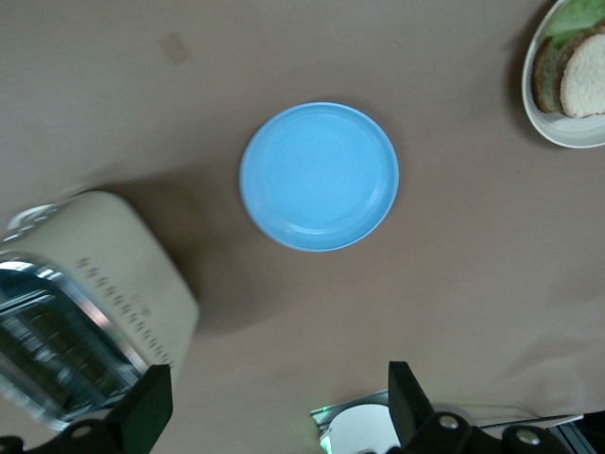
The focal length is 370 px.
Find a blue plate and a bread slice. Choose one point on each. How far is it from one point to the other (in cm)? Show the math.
Blue plate: pixel (319, 172), depth ≈ 47.6 cm
Bread slice: pixel (544, 61), depth ≈ 41.7 cm
Gap in the image plane ≈ 28.3 cm
Depth gap = 47.6 - 41.7 = 5.9 cm
Straight-line distance = sqrt(gap in the image plane^2 + depth gap^2) = sqrt(28.3^2 + 5.9^2) = 28.9 cm
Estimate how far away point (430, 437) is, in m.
0.10
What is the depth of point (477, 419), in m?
0.74
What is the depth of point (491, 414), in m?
0.73
